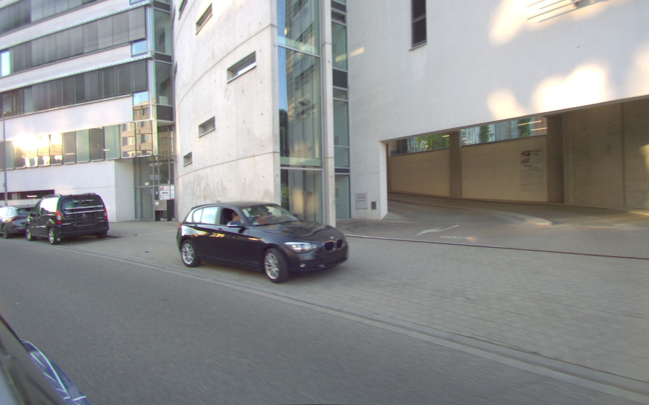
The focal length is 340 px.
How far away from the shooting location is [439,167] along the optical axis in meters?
23.0

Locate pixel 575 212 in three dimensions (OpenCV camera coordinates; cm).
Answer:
(981, 42, 1294)

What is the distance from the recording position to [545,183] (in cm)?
1852

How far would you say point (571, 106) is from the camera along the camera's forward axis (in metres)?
10.1

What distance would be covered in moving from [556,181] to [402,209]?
341 inches

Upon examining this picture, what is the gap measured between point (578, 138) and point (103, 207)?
814 inches

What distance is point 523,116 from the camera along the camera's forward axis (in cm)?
1110

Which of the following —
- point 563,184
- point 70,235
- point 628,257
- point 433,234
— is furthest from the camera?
point 563,184

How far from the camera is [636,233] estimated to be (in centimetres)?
840

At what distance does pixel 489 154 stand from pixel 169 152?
2040cm

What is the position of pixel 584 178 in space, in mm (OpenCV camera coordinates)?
(11948, -994, 15182)

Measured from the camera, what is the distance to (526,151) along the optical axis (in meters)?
19.1

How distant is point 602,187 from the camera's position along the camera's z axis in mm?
14420

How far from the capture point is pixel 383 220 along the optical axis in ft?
49.6

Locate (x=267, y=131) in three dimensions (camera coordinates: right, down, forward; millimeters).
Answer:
(-1695, -2218, 10964)

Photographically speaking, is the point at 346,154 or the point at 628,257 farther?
the point at 346,154

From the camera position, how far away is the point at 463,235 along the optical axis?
33.4 feet

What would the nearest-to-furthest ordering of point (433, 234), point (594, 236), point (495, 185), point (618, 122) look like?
1. point (594, 236)
2. point (433, 234)
3. point (618, 122)
4. point (495, 185)

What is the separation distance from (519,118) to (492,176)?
390 inches

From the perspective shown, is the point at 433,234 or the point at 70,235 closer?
the point at 433,234

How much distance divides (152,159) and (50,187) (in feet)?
28.0

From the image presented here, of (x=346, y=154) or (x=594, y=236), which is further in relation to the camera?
(x=346, y=154)

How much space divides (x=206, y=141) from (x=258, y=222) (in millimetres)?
8578
